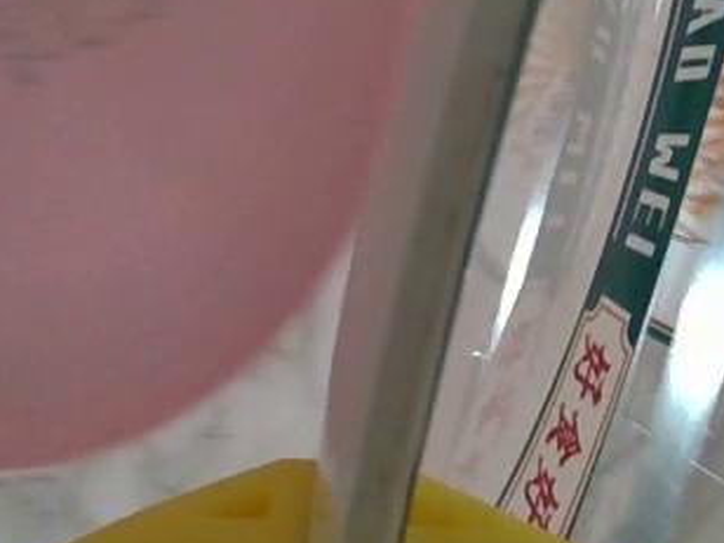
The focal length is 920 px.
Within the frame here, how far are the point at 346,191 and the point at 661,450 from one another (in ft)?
0.47

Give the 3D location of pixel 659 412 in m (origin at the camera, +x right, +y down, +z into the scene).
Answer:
(0.099, 0.047, 0.312)

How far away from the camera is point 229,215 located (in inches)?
9.07

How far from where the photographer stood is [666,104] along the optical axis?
0.622ft

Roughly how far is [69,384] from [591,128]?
0.408 feet

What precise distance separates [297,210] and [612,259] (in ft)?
0.27

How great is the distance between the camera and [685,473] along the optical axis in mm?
308

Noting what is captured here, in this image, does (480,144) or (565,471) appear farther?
(565,471)

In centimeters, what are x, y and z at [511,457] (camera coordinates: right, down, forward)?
(3.1, 3.9, 19.5)

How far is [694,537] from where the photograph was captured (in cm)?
89.4

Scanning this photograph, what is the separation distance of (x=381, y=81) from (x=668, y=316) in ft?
0.47

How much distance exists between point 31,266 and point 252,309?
56 mm

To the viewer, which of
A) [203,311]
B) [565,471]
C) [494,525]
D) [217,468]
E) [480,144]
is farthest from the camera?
[217,468]

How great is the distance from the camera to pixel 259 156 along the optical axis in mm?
234

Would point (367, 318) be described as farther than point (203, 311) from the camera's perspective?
No

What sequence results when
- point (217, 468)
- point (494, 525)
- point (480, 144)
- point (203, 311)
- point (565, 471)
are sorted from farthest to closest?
point (217, 468) > point (203, 311) > point (565, 471) > point (494, 525) > point (480, 144)

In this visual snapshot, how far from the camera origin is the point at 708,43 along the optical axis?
184 mm

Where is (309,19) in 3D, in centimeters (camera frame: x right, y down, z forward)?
(-1.4, -6.5, 23.3)

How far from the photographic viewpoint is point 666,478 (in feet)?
1.01

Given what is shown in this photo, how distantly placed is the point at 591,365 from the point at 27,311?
12.1 cm

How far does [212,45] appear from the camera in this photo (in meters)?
0.22

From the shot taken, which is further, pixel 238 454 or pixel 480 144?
pixel 238 454

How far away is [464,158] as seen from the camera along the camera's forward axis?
0.05 meters
